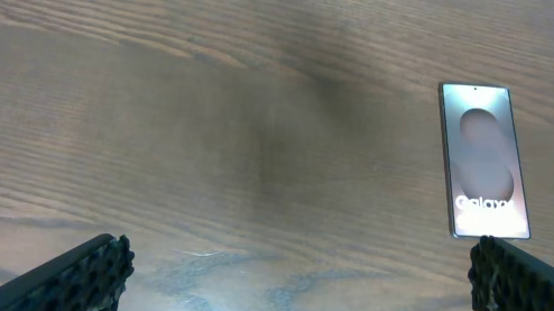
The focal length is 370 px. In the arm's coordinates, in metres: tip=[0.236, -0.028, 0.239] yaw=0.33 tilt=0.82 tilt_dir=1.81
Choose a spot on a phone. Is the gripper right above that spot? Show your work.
Phone: pixel (483, 174)
Where the gripper would land: (269, 264)
Gap right in the image ≈ 0.216 m
Gap up in the image ≈ 0.090 m
Image right, in the arm's axes = (cos(yaw), sin(yaw)) = (cos(0.33), sin(0.33)) = (0.946, 0.324)
Image up, in the arm's axes = (-sin(yaw), cos(yaw)) = (-0.324, 0.946)
Move = gap right × image right + gap up × image up = 0.216 × (0.946, 0.324) + 0.090 × (-0.324, 0.946) = (0.175, 0.155) m
Goal = tip + move = (0.236, -0.028) + (0.175, 0.155) = (0.411, 0.127) m
Distance to move = √(0.175² + 0.155²) = 0.234 m
Lined up (within 0.02 m)? 0.234 ≥ 0.02, so no
